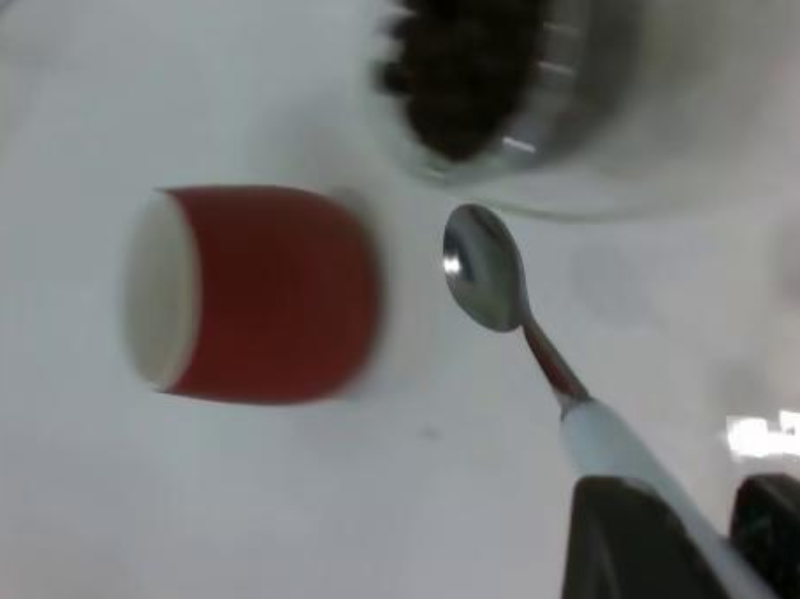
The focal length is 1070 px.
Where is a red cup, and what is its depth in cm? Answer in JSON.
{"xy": [261, 294], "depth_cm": 40.4}
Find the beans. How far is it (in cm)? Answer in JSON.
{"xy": [470, 16], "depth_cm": 29.0}
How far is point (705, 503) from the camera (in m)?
0.30
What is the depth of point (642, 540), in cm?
10.6
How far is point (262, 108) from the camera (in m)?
0.54
